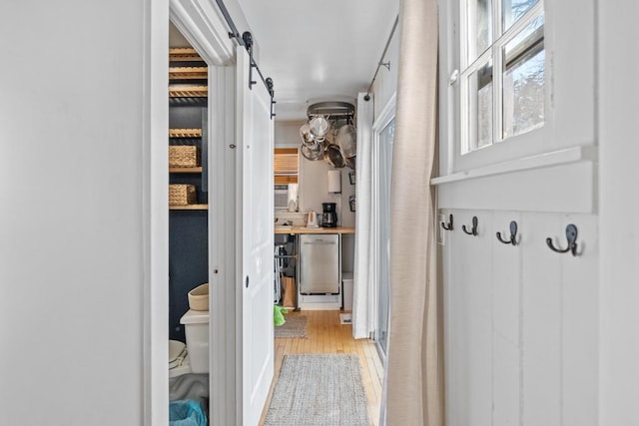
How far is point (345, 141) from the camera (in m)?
4.328
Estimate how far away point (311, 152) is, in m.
4.879
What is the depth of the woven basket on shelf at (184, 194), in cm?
251.0
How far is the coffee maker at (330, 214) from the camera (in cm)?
512.5
